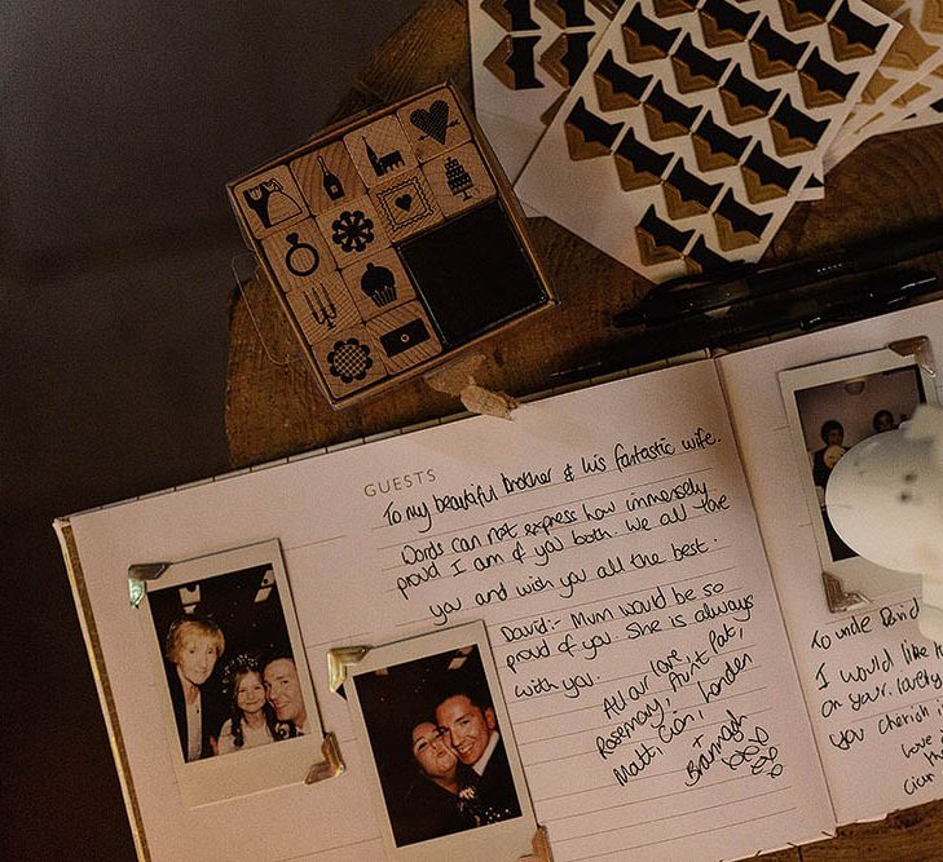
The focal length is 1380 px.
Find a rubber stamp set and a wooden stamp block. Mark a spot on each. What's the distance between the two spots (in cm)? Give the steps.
Rubber stamp set: pixel (390, 242), depth: about 46.7 cm
Wooden stamp block: pixel (349, 361), depth: about 47.0 cm
Gap in the image plane: about 4.2 cm
Depth gap = 47.0 - 46.7 = 0.3 cm
Total distance = sqrt(gap in the image plane^2 + depth gap^2) = sqrt(4.2^2 + 0.3^2) = 4.2 cm
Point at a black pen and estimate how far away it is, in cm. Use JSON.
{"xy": [759, 322], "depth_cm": 49.6}
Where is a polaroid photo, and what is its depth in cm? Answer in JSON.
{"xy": [232, 675], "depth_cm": 49.9}
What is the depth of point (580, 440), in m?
0.497
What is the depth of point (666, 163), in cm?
49.7
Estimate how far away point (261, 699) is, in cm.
50.1
